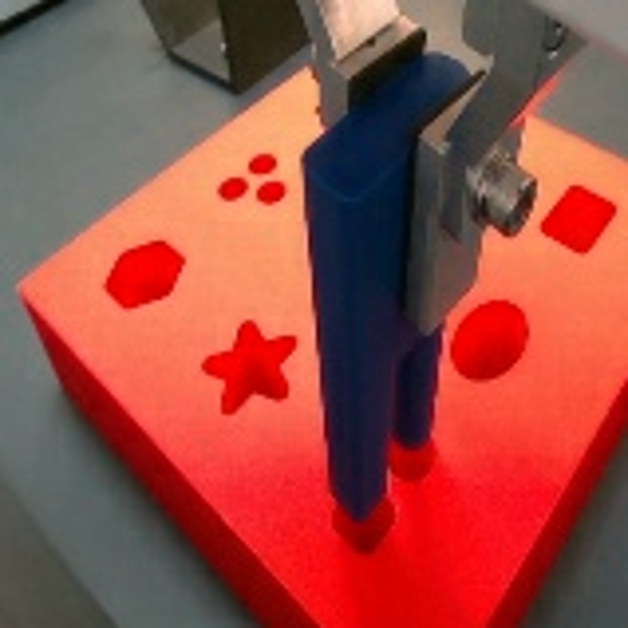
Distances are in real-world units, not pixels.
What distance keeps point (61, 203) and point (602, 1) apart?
1.310 feet

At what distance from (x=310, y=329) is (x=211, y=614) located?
3.66 inches

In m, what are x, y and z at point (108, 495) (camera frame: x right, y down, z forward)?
(-0.091, 0.061, 0.279)

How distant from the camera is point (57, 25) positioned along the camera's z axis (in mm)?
572

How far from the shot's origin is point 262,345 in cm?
25.6

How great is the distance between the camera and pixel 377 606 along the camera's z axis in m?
0.183

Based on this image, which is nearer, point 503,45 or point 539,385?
point 503,45

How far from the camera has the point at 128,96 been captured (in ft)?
1.603

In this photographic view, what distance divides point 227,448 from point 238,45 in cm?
29.7

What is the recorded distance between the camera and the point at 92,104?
1.597ft

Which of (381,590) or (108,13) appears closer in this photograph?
(381,590)

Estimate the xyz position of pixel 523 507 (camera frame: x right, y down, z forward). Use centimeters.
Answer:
(6.9, 4.8, 19.6)

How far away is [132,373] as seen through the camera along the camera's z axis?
250 millimetres

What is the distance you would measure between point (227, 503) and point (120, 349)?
0.255 feet

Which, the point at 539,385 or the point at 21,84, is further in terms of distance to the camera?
the point at 21,84

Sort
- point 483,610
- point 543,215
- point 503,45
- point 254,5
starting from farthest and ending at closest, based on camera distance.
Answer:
point 254,5
point 543,215
point 483,610
point 503,45

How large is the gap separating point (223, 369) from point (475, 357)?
0.349 ft

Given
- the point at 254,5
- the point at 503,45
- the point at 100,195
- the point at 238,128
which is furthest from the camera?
the point at 254,5

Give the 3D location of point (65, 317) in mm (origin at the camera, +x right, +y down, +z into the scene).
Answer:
(-105, 2, 273)

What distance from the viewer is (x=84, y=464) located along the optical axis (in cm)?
29.1

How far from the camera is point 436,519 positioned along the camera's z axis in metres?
0.198

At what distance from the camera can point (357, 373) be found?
5.72 inches

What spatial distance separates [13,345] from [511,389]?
0.262 m
